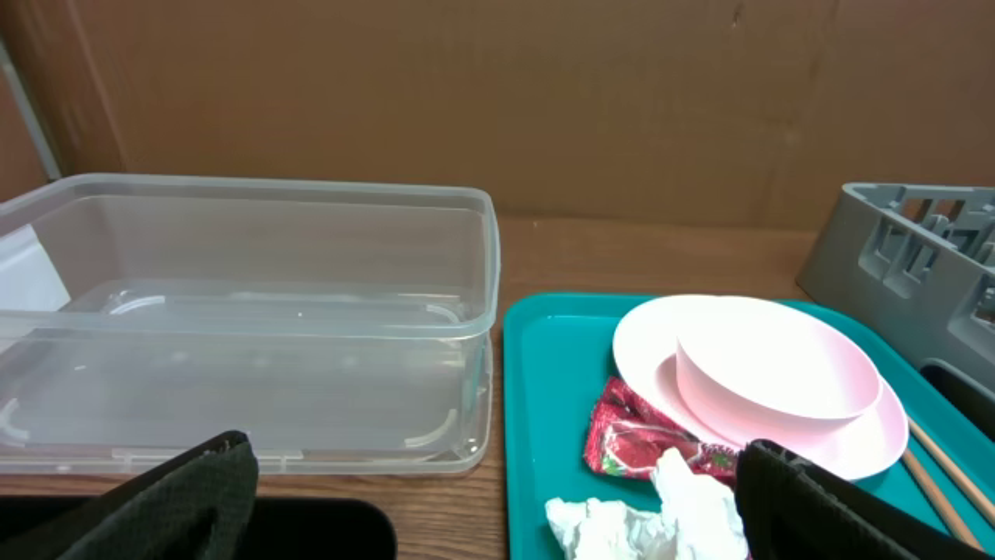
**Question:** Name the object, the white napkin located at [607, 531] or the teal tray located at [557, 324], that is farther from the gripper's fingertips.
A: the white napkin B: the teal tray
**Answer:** B

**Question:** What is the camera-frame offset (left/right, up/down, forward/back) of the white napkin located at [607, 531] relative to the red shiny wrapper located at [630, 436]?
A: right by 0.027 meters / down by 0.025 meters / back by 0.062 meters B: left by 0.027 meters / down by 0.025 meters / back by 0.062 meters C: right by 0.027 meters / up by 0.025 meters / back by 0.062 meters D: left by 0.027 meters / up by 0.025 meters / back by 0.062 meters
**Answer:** B

